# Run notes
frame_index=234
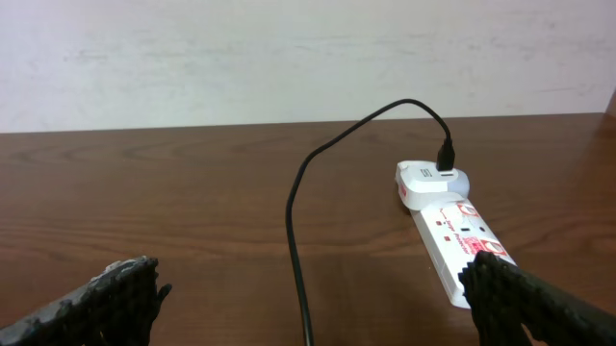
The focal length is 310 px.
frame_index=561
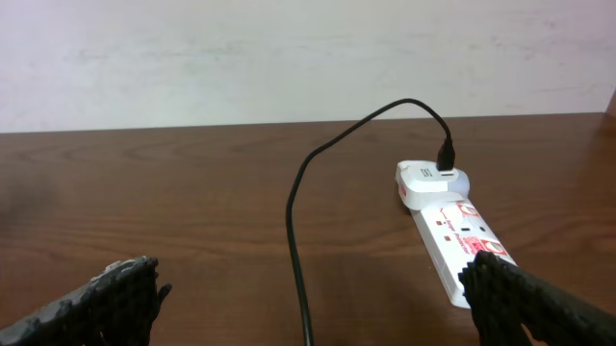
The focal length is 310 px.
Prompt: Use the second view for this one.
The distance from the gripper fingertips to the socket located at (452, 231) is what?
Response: Estimated at 252 millimeters.

